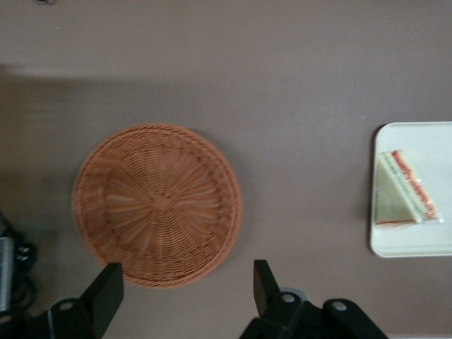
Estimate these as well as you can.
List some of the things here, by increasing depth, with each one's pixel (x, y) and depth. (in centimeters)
- round wicker basket: [160, 201]; 51.4 cm
- white tray: [427, 145]; 52.3 cm
- wrapped sandwich: [402, 199]; 52.9 cm

